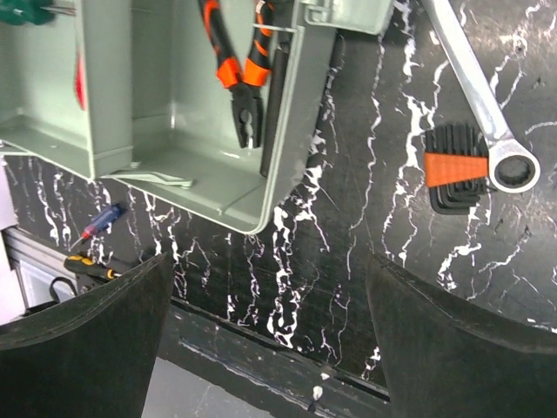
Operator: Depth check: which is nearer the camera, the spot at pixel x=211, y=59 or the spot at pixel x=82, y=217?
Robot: the spot at pixel x=211, y=59
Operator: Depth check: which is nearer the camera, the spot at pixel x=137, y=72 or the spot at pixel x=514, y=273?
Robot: the spot at pixel x=514, y=273
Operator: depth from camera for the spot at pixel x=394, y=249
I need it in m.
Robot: 0.385 m
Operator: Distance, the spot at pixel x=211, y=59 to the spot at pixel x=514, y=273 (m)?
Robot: 0.368 m
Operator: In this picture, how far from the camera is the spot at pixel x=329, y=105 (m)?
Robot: 0.369 m
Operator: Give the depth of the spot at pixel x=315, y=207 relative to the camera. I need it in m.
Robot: 0.413 m
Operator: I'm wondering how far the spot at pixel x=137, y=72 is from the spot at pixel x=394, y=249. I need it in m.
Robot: 0.324 m
